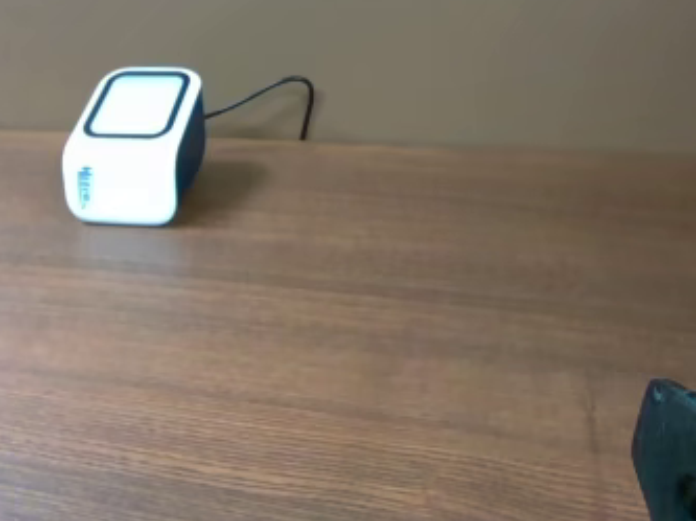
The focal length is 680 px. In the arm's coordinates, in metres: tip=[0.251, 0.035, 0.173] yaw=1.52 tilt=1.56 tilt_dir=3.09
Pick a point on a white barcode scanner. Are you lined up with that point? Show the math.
White barcode scanner: at (132, 160)
Spot straight below the gripper: below the image
Gap right in the image ≈ -0.133 m
Gap up in the image ≈ 0.374 m
Image right, in the arm's axes = (cos(yaw), sin(yaw)) = (cos(1.52), sin(1.52)) = (0.051, 0.999)
Image up, in the arm's axes = (-sin(yaw), cos(yaw)) = (-0.999, 0.051)
Move = gap right × image right + gap up × image up = -0.133 × (0.051, 0.999) + 0.374 × (-0.999, 0.051) = (-0.380, -0.114) m
Target = tip + move = (0.251, 0.035) + (-0.380, -0.114) = (-0.129, -0.079) m
Distance to move = √((-0.380)² + (-0.114)²) = 0.397 m
Lined up (within 0.02 m)? 0.397 ≥ 0.02, so no
